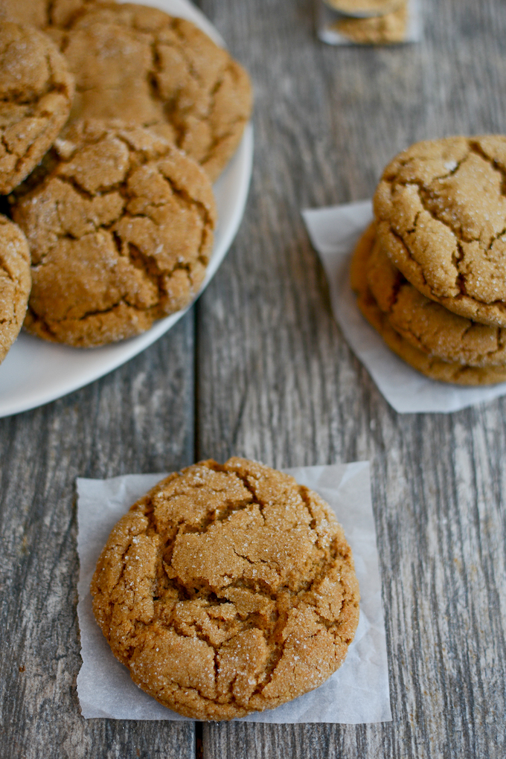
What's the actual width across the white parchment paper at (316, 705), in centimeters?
10.2 centimeters
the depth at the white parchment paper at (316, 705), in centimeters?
26.7 centimeters
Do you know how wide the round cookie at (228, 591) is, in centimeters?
8.5 centimeters
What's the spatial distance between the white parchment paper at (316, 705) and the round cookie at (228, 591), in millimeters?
48 millimeters
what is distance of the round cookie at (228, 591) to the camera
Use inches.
10.4 inches
